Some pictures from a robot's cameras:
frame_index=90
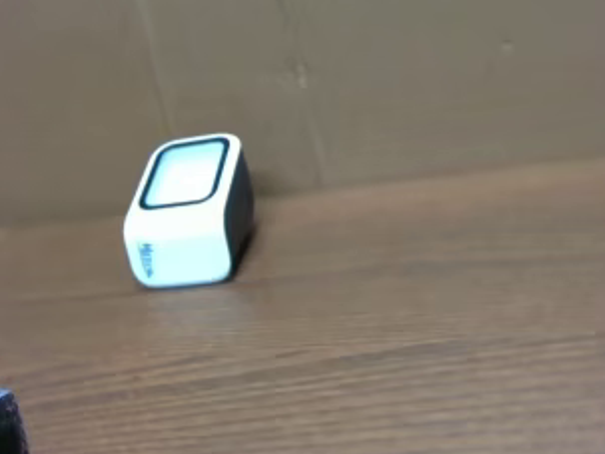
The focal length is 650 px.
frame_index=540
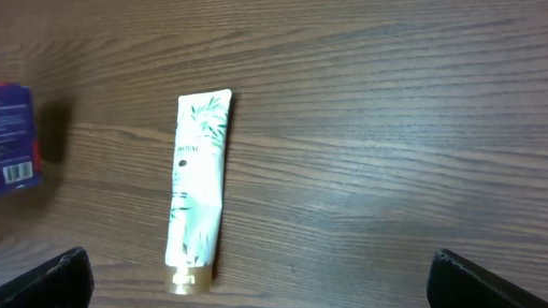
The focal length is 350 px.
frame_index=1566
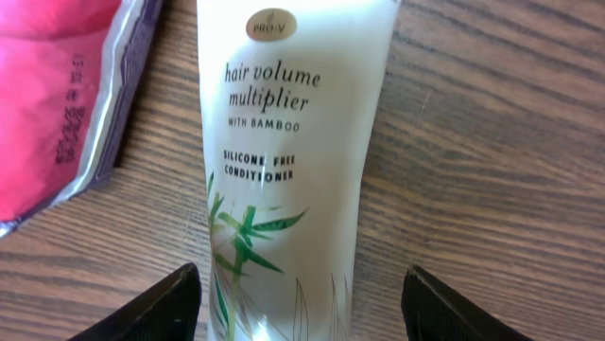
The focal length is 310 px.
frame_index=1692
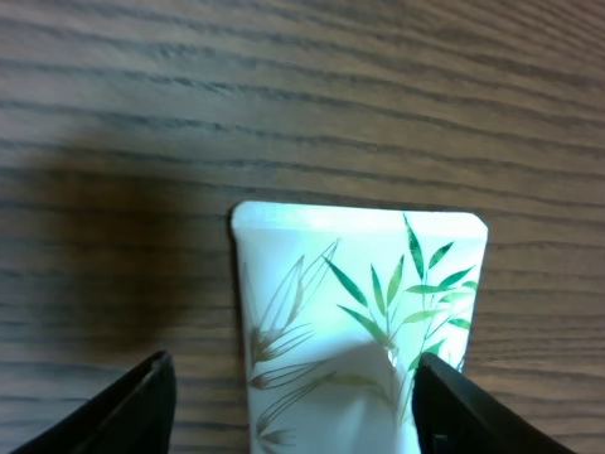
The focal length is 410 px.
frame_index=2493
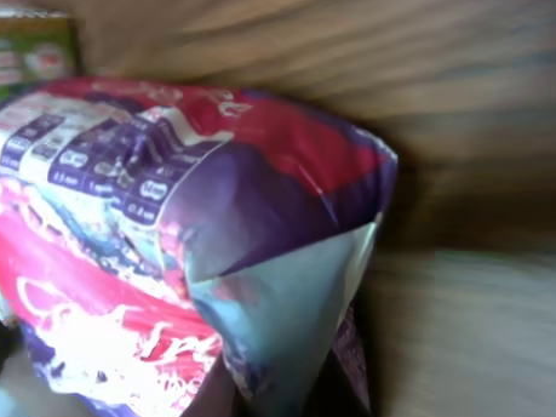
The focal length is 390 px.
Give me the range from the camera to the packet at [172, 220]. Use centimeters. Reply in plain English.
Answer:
The packet at [172, 220] sits about 7.8 centimeters away.
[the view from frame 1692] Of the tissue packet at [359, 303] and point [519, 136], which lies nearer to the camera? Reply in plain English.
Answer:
The tissue packet at [359, 303], I think.
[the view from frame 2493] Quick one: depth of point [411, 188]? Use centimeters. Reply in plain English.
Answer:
9.8 centimeters, roughly.
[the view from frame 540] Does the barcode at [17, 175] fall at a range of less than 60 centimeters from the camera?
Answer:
Yes
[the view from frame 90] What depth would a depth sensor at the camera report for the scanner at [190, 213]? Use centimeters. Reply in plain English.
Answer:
About 53.1 centimeters.
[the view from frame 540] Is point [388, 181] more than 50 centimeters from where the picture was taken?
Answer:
No
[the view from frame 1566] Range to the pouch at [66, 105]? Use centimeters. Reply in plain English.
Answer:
It's 7.8 centimeters away.
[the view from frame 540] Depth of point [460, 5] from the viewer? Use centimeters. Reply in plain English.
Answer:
Somewhere near 33.5 centimeters.
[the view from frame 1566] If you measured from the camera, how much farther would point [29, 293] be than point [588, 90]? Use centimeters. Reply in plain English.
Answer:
4.3 centimeters.
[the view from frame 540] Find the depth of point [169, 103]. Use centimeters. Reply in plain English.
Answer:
Close to 41.8 centimeters.
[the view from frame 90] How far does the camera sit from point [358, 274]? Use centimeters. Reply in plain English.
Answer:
50.6 centimeters.
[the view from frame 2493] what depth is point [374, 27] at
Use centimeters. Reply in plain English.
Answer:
Its depth is about 8.8 centimeters.
